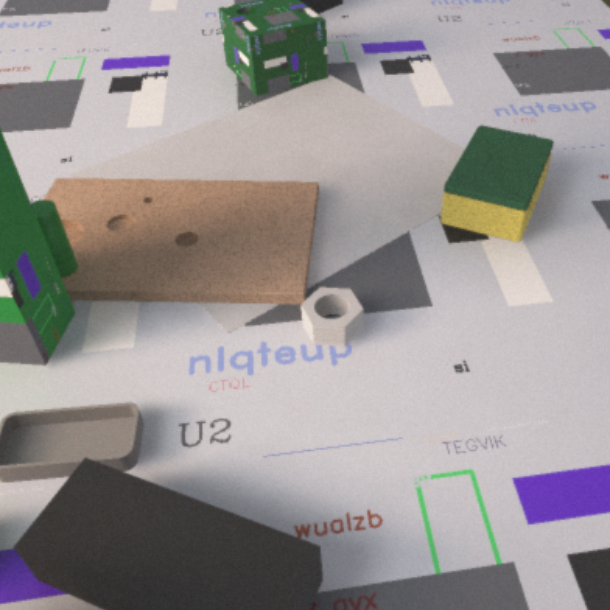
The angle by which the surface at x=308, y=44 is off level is 90 degrees.
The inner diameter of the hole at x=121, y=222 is 0.8 inches.
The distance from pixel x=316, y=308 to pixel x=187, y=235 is 4.7 inches.
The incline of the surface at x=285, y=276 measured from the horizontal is 0 degrees.
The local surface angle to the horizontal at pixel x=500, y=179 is 0 degrees.
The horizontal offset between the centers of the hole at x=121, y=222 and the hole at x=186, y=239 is 2.0 inches.
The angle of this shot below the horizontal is 44 degrees.
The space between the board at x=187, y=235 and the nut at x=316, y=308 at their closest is 0.4 inches.
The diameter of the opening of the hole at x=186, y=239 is 0.6 inches.
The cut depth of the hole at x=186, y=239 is 0.3 inches.
